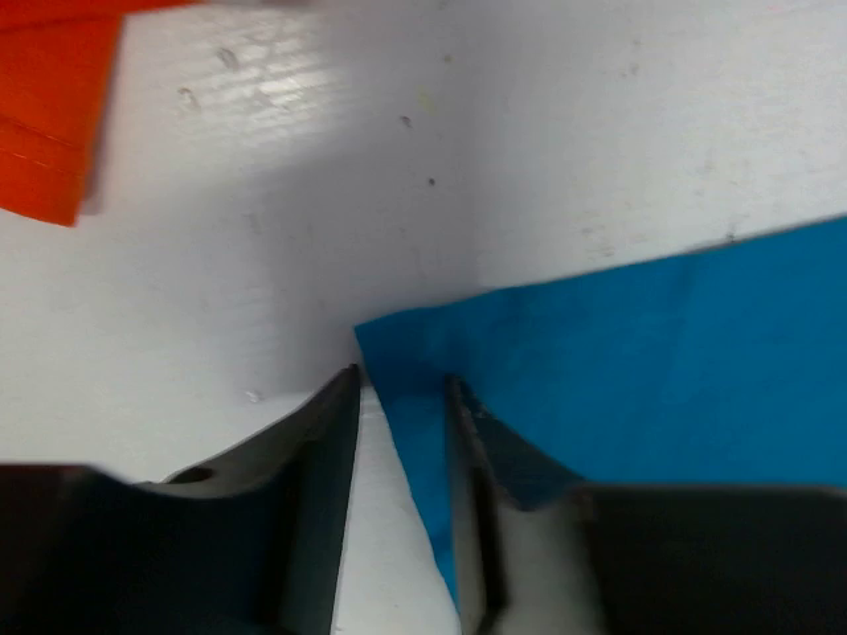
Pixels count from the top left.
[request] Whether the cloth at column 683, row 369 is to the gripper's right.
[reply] Yes.
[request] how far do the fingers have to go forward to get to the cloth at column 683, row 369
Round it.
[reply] Something like 1 cm.
